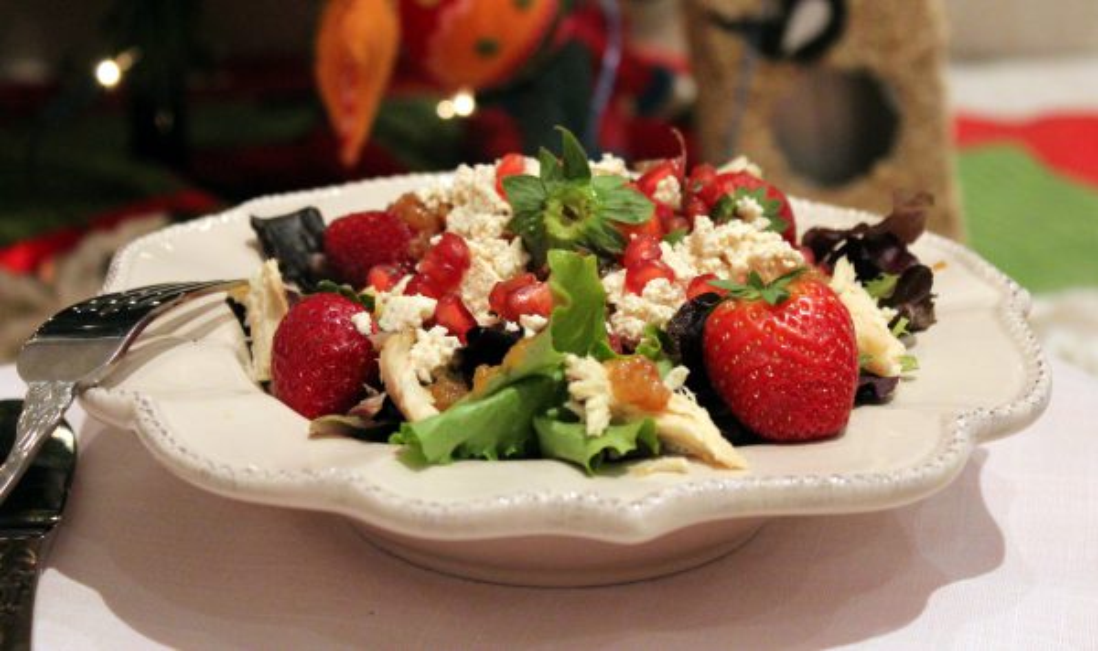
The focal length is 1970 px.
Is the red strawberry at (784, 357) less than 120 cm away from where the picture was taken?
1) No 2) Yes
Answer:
2)
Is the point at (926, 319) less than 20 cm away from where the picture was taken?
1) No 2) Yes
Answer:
1)
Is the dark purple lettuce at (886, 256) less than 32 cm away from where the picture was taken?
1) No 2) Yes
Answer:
1)
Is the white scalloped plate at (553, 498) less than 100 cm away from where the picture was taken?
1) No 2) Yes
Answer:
2)
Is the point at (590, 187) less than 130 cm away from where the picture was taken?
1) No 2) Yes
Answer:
2)
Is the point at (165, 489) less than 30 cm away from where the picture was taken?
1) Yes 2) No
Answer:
2)
